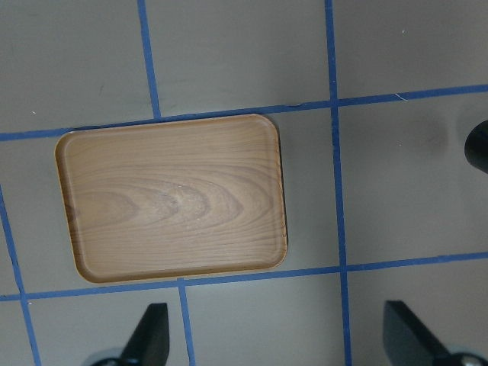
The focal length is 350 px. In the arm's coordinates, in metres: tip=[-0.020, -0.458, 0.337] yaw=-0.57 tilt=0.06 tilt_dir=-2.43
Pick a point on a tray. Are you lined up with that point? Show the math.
Tray: pixel (177, 198)
Going straight down, the gripper lands at: (259, 184)
Error right in the picture ≈ -0.118 m
Error up in the picture ≈ -0.020 m
Picture right, in the arm's axes = (cos(yaw), sin(yaw)) = (cos(-0.57), sin(-0.57)) = (0.842, -0.540)
Picture up, in the arm's axes = (-sin(yaw), cos(yaw)) = (0.540, 0.842)
Move = error right * picture right + error up * picture up = -0.118 * (0.842, -0.540) + (-0.020) * (0.540, 0.842) = (-0.110, 0.047) m
New position = tip + move = (-0.020, -0.458) + (-0.110, 0.047) = (-0.130, -0.411) m
Distance to move = sqrt((-0.110)^2 + 0.047^2) = 0.120 m
Lined up (within 0.02 m)? 0.120 >= 0.02, so no
